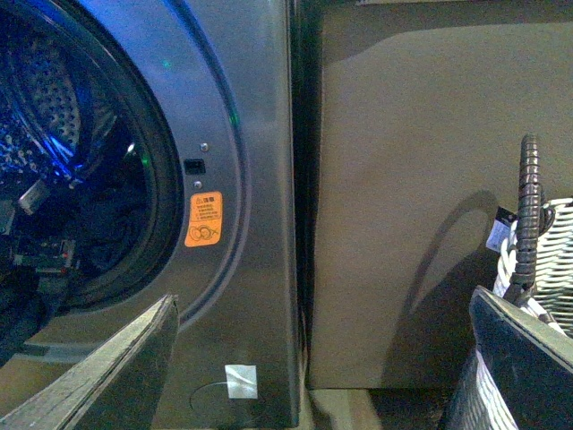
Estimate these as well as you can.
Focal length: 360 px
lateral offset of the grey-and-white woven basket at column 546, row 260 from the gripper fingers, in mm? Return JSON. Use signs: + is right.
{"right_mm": 250}

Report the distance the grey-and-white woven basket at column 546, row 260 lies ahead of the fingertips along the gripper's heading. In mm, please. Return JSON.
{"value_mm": 210}

